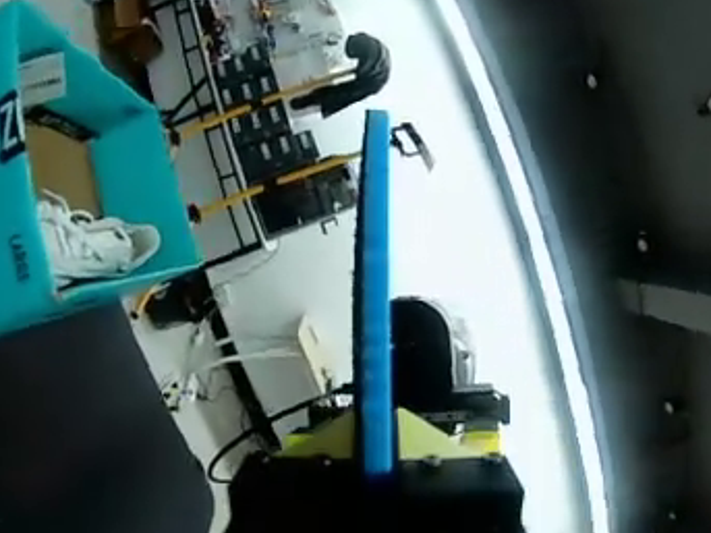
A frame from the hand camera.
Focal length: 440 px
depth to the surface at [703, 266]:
2.36 metres.
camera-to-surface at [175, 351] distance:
2.42 metres.
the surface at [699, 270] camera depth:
2.39 metres.
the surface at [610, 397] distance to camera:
3.23 metres.
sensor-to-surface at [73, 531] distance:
0.32 metres.
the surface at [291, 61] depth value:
3.03 metres.
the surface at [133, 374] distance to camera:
0.60 metres.
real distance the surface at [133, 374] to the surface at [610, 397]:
3.80 metres.
